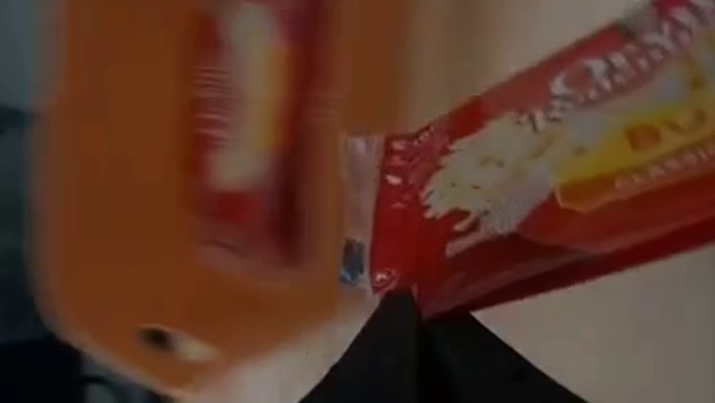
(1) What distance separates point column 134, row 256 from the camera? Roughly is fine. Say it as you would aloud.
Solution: Three hundred fifty-eight millimetres.
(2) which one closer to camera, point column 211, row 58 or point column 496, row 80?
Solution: Point column 496, row 80.
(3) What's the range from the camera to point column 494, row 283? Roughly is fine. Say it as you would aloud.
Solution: One hundred three millimetres.
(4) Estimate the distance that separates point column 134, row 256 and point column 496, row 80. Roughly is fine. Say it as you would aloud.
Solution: Two hundred thirty-six millimetres.
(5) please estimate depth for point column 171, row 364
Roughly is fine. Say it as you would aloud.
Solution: Two hundred fifty-nine millimetres.
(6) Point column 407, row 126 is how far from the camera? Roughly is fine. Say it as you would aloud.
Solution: Three hundred sixteen millimetres.
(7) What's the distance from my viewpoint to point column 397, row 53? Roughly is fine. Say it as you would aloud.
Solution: Three hundred five millimetres.
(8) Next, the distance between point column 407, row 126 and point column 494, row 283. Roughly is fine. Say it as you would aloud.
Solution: Two hundred twenty millimetres.
